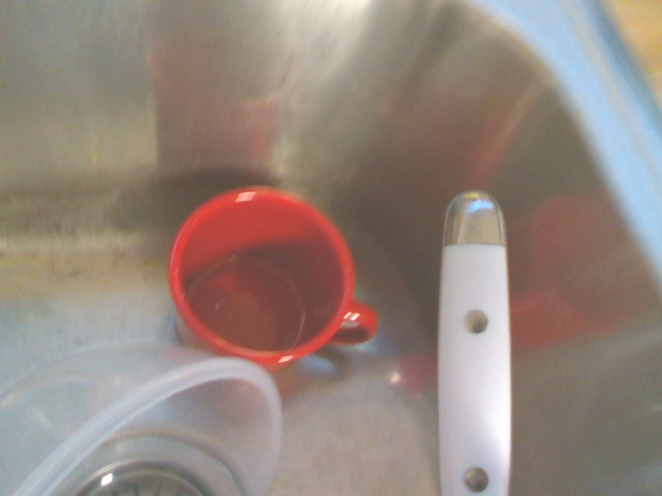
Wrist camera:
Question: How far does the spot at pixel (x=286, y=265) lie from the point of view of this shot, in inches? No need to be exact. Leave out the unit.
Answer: 15

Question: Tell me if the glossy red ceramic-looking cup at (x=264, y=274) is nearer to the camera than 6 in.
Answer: no

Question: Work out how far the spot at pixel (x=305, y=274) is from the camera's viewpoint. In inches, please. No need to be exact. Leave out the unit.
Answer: 15

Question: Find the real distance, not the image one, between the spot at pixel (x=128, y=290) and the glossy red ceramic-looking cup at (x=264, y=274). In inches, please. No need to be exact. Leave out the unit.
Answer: 3

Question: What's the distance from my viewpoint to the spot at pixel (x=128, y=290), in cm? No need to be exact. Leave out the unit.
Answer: 38

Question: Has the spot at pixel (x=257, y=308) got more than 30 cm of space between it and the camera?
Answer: yes

